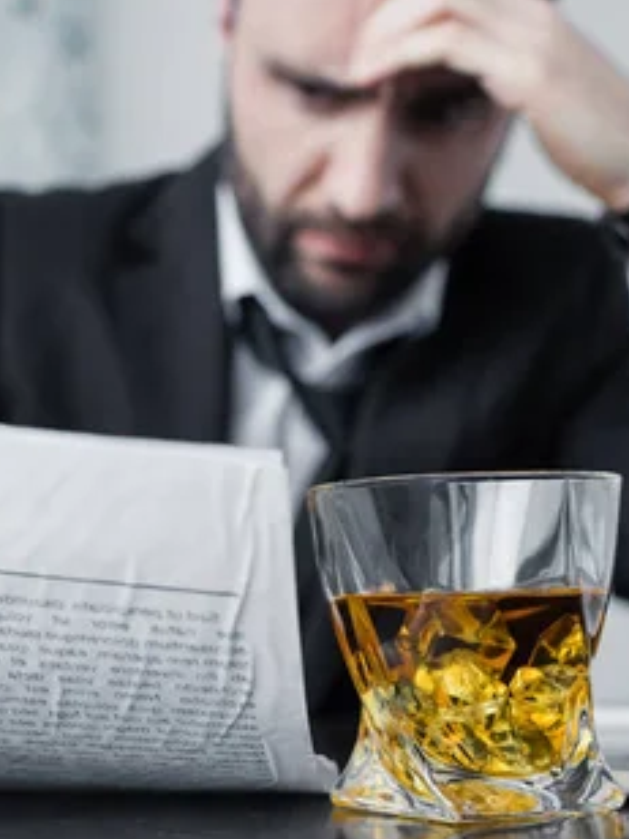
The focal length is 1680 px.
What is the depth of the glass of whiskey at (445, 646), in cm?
53.1
